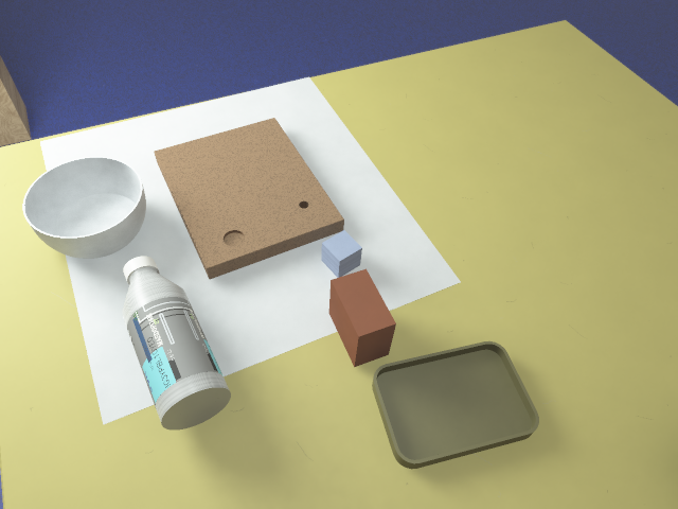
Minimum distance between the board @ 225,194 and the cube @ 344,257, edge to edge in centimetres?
2.1 cm
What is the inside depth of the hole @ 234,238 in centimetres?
0.4 cm
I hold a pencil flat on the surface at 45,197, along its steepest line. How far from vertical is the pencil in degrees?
10°
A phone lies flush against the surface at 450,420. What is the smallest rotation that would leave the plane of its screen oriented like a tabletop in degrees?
0°
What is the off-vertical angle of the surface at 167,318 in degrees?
79°
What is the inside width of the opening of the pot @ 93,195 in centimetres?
11.1 cm
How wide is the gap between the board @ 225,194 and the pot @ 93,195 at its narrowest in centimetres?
2.9 cm
